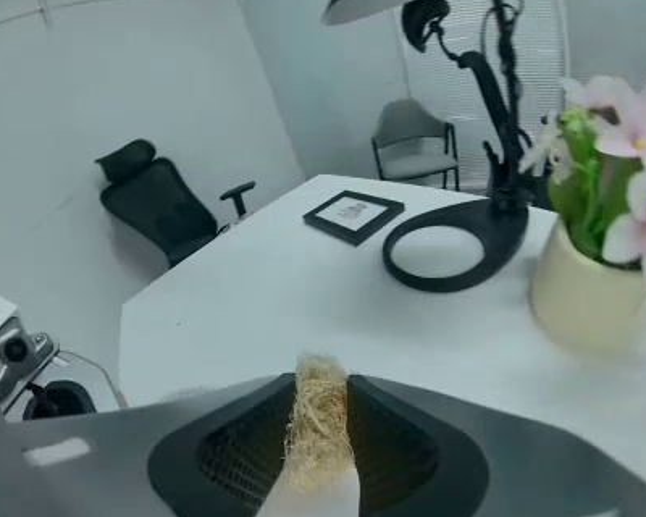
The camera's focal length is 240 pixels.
Q: I'd like to know the distance between pixel (x=344, y=215) and pixel (x=176, y=199). Measure in metres. Number only.
A: 1.23
Q: distance camera pixel (x=283, y=186)
Measure in metres. Number only.
A: 1.98
Q: How far into the scene is pixel (x=125, y=273), counting from the camera in metres? Number only.
A: 1.16
